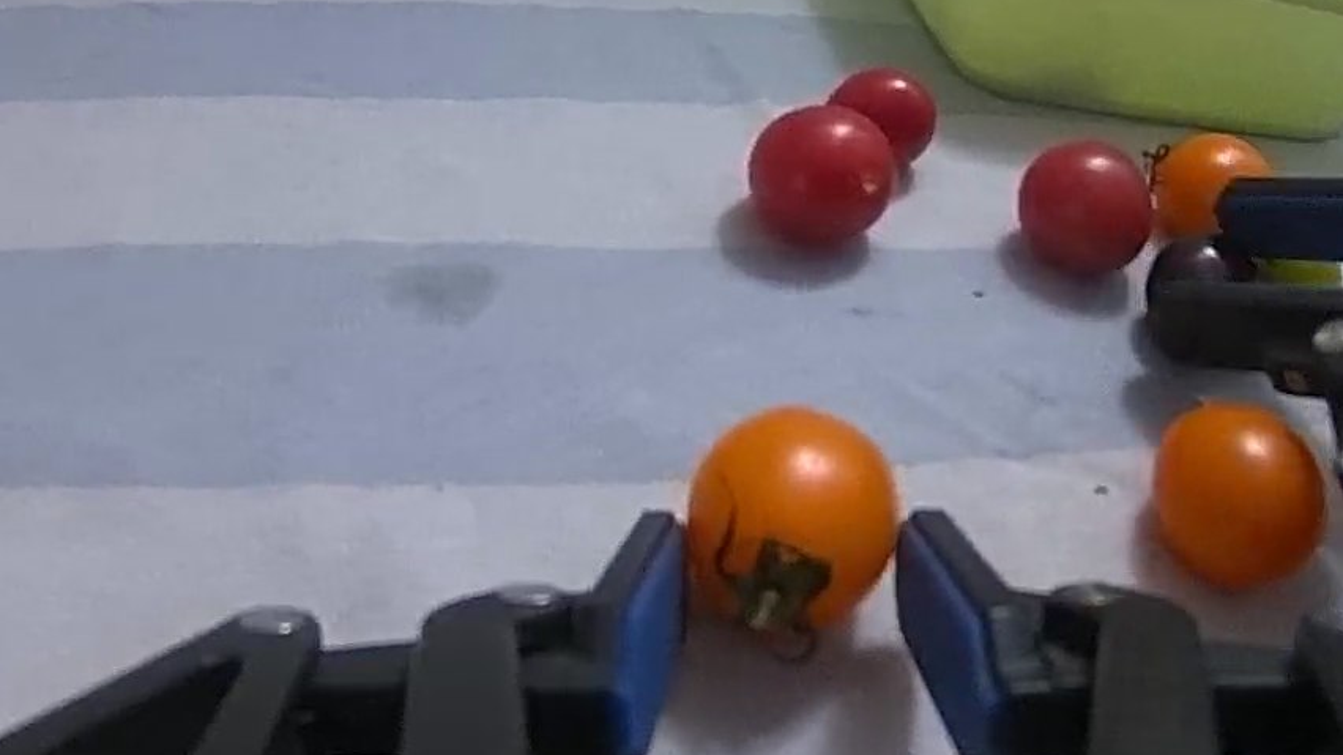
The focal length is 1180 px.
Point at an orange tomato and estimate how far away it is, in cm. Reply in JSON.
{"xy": [792, 517], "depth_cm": 15.0}
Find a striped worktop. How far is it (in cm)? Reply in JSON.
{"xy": [153, 289], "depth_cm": 20.1}
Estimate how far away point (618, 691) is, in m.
0.106
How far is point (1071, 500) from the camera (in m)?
0.206
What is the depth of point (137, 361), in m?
0.185
